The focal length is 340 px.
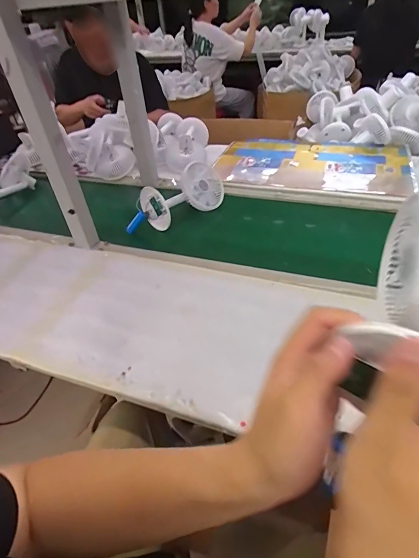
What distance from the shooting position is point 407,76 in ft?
4.226

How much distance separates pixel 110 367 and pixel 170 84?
2.081m

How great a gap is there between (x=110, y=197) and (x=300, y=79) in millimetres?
1204

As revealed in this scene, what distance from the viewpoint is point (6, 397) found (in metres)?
1.486

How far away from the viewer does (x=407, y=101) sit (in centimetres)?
116.5

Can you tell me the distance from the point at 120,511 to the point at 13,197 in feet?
4.030

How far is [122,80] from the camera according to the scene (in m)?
0.855

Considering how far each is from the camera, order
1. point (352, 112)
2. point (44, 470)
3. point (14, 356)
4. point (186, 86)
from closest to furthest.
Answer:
1. point (44, 470)
2. point (14, 356)
3. point (352, 112)
4. point (186, 86)

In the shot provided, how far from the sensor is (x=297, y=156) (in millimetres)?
1123

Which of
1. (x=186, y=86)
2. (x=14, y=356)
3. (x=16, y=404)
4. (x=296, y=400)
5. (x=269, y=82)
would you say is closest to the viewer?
(x=296, y=400)

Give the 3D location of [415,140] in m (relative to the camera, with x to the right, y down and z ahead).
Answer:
(0.719, -0.484, 1.189)

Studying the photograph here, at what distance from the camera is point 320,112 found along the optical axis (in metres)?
1.342

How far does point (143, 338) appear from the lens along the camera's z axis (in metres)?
0.614

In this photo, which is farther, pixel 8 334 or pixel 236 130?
pixel 236 130

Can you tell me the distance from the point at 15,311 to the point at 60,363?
18.9 centimetres

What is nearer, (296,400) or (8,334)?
(296,400)

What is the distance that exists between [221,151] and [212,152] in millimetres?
49

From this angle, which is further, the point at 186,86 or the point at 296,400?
the point at 186,86

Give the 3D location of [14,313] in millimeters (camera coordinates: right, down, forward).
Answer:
(-388, 69, 680)

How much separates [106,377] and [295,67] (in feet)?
6.134

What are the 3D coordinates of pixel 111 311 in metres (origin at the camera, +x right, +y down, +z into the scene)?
(-0.190, 0.063, 0.662)

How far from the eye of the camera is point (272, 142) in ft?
3.985

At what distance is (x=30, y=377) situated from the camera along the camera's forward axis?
4.980ft
